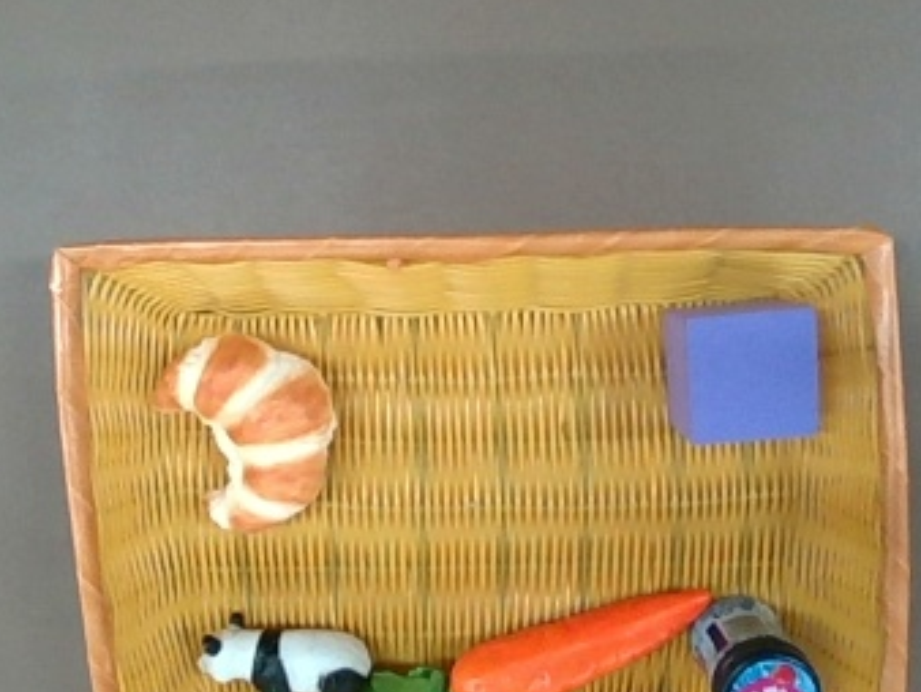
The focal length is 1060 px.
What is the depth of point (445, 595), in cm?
57.1
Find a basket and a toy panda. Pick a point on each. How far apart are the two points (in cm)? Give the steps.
Basket: pixel (513, 486), depth ≈ 56.3 cm
Toy panda: pixel (284, 663), depth ≈ 54.7 cm
Gap across the image ≈ 15.0 cm
Depth gap = 56.3 - 54.7 = 1.6 cm
Total distance = √(gap across the image² + depth gap²) = √(15.0² + 1.6²) = 15.1 cm
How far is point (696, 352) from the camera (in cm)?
49.1
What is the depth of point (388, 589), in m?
0.571
